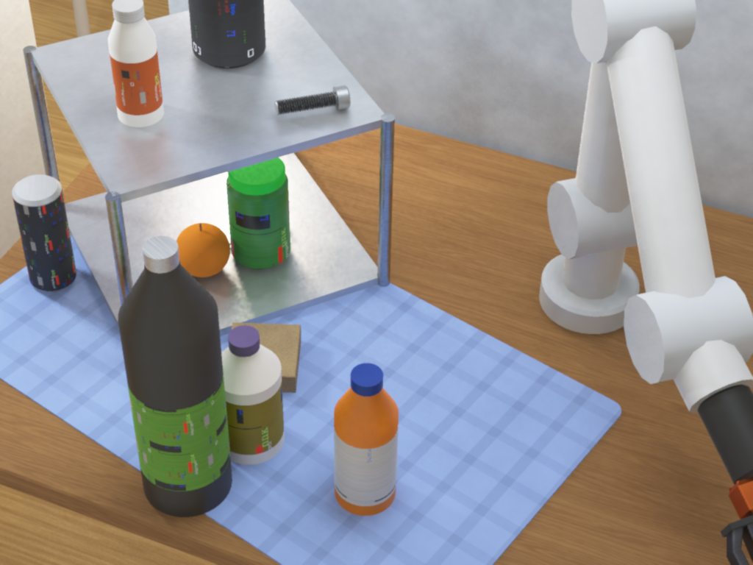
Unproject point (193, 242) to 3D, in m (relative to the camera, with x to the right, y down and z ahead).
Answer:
(-0.203, -0.045, 1.581)

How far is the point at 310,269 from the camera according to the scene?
1.632 m

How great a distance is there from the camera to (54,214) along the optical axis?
1.540 meters

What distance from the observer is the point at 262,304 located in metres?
1.589

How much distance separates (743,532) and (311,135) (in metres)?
0.574

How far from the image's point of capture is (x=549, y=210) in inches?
60.95

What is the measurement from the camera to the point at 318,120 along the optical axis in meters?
1.469

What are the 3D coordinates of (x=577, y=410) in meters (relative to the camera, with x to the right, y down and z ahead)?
(0.211, 0.134, 1.494)

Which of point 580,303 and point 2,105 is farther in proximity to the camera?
point 2,105

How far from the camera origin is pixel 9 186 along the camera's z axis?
6.850ft

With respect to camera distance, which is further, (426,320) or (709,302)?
(426,320)

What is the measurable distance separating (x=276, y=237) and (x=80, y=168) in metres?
1.282

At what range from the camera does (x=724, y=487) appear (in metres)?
1.424

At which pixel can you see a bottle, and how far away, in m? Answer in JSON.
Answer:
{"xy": [176, 385], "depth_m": 1.257}

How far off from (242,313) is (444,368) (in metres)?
0.234

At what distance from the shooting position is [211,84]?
1.512 metres

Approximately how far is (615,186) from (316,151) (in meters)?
0.481

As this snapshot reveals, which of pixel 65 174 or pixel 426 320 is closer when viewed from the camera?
pixel 426 320
